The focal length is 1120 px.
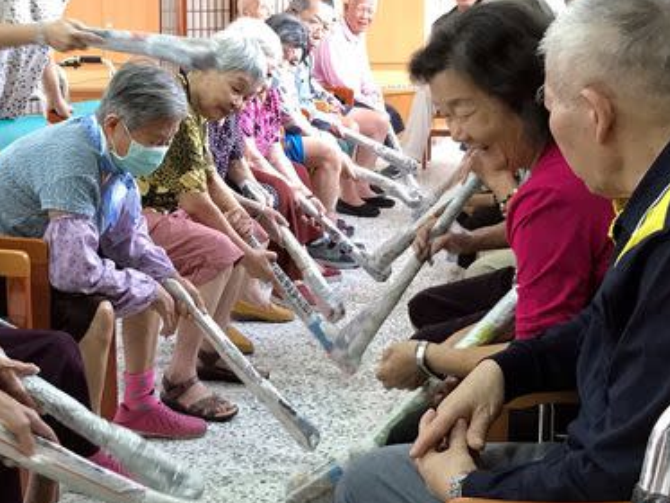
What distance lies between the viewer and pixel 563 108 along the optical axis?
150 centimetres

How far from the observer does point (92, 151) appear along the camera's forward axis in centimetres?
270

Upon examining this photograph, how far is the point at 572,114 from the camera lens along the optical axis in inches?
58.6

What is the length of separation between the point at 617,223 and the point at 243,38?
217 cm

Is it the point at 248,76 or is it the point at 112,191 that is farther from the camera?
the point at 248,76

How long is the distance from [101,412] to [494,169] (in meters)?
1.27

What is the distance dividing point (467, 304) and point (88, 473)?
3.77 feet

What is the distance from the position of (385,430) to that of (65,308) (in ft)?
3.18

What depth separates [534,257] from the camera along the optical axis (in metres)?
1.91

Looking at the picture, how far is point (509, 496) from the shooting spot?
1350 millimetres

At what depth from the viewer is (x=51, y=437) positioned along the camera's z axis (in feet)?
6.62

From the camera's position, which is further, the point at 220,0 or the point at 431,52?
the point at 220,0

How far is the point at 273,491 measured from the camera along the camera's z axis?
2.74m

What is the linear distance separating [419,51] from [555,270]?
18.8 inches

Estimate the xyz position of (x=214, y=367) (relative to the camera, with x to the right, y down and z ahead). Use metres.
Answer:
(-0.39, 0.37, 3.57)

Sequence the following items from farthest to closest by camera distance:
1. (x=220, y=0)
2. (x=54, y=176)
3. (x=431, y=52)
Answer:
(x=220, y=0)
(x=54, y=176)
(x=431, y=52)

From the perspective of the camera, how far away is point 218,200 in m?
3.72

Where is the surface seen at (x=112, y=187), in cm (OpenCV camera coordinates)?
(-56, -16, 277)

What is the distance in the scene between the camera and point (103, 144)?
107 inches

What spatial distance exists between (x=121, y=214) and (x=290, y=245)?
3.98ft

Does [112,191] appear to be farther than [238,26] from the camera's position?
No

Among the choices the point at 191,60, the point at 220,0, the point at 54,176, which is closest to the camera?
the point at 54,176

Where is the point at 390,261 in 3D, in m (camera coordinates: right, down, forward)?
(0.20, 0.04, 4.21)
